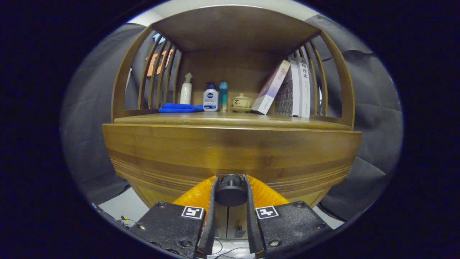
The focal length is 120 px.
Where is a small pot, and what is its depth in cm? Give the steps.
Pixel: (240, 101)
Edges: (231, 99), (251, 100)
Span in pixels = √((251 − 231)² + (100 − 99)²) = 20 px
Physical span ≈ 7.4 cm
Distance = focal length × physical span ÷ span in pixels = 120 × 7.4 ÷ 20 = 44.4 cm
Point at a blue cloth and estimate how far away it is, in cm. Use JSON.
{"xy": [170, 107], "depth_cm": 34.3}
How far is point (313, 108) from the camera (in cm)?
30.3
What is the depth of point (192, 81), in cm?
46.0
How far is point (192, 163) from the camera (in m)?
0.149
